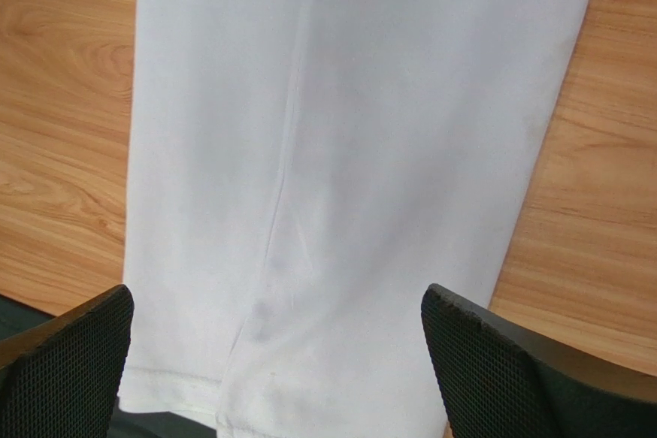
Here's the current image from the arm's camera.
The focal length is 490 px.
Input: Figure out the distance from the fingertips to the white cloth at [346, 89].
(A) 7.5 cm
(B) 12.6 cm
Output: (B)
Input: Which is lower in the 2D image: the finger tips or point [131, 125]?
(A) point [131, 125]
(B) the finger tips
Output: (B)
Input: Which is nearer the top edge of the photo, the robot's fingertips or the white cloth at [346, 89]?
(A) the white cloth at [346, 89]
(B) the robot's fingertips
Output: (A)
